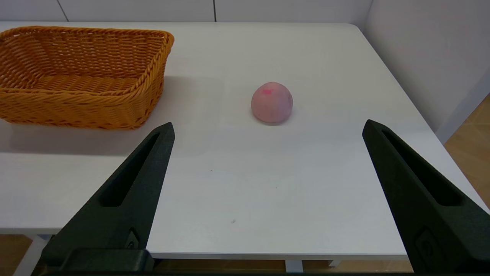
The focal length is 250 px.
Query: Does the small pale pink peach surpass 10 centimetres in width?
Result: no
